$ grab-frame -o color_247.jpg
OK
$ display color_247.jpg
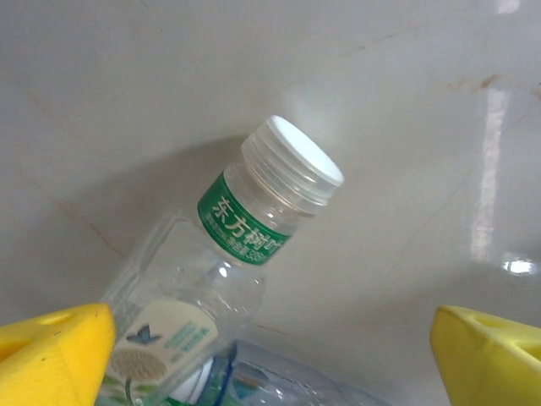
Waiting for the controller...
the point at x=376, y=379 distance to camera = 222 millimetres
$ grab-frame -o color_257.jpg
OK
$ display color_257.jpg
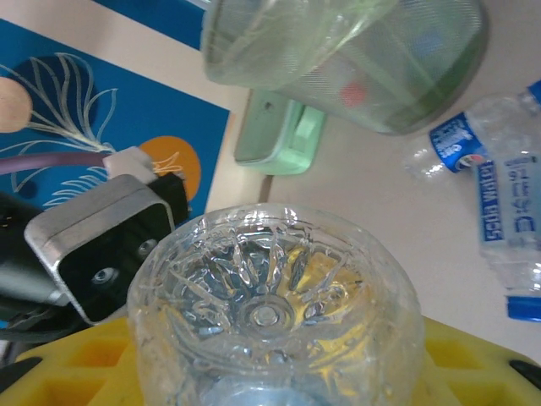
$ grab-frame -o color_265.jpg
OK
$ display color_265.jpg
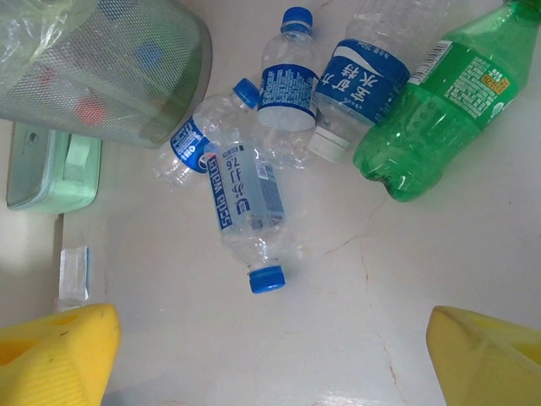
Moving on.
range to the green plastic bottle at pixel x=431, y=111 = 209 millimetres
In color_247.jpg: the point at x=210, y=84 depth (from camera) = 140 millimetres
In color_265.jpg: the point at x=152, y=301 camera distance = 468 millimetres
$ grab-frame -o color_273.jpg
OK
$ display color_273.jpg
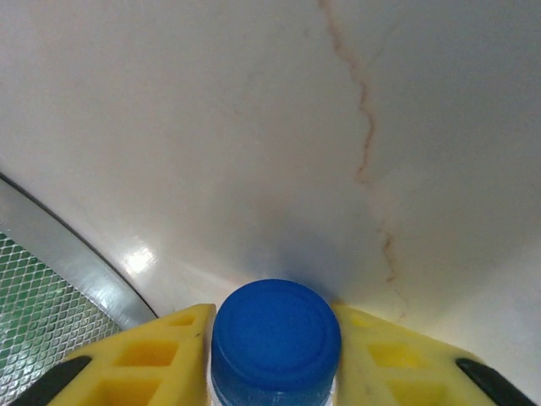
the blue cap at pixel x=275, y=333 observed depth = 74 millimetres
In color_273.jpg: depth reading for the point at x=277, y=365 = 69 millimetres
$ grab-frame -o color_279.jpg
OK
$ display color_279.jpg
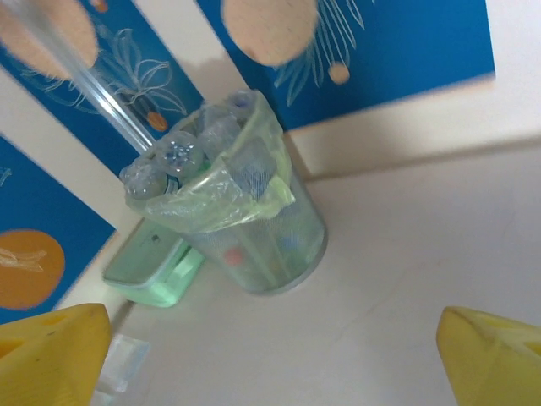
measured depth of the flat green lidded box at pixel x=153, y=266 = 713 millimetres
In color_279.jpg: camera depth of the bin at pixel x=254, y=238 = 502 millimetres
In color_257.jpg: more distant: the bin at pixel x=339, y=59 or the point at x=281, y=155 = The point at x=281, y=155
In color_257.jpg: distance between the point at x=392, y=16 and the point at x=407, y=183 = 215 millimetres
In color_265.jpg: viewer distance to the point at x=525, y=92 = 225 millimetres
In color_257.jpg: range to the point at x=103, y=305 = 131 millimetres
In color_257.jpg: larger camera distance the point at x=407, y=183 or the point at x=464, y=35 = The point at x=407, y=183
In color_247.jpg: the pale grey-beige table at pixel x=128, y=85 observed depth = 144 millimetres
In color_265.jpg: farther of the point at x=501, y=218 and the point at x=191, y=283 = The point at x=191, y=283
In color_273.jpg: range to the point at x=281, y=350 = 71 millimetres
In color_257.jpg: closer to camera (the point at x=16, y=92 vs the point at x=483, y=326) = The point at x=483, y=326
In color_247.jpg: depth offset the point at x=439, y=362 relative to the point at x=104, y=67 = -51 millimetres
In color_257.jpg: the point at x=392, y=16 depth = 329 millimetres
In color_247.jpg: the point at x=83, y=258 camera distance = 199 millimetres
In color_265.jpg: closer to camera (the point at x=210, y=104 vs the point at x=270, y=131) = The point at x=270, y=131
